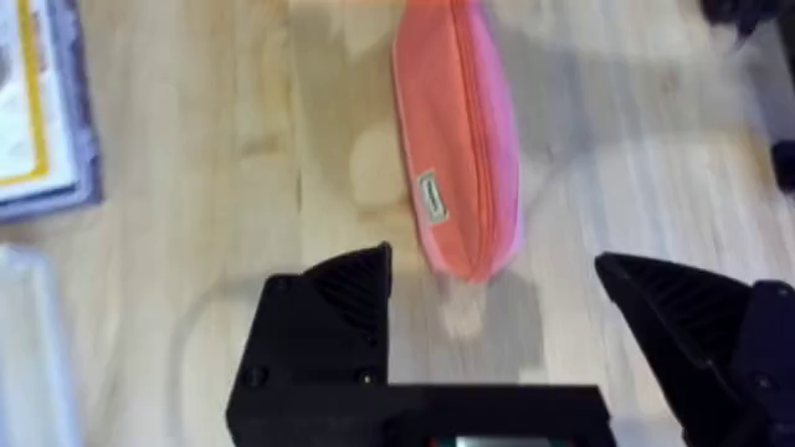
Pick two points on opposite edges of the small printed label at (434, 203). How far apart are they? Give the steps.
Actual size ~ 3.6 cm
Edges: (424, 174), (440, 221)
Size in pixels = sqrt((440 - 424)**2 + (221 - 174)**2) = 50 px
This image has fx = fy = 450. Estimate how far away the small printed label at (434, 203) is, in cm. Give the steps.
Depth = focal length * actual size / size in pixels = 450 * 3.6 / 50 = 32.4 cm
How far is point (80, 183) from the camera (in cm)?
32.2
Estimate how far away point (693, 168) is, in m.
0.387
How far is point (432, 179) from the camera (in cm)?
32.4
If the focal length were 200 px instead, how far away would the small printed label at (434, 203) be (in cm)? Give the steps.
Depth = focal length * actual size / size in pixels = 200 * 3.6 / 50 = 14.4 cm
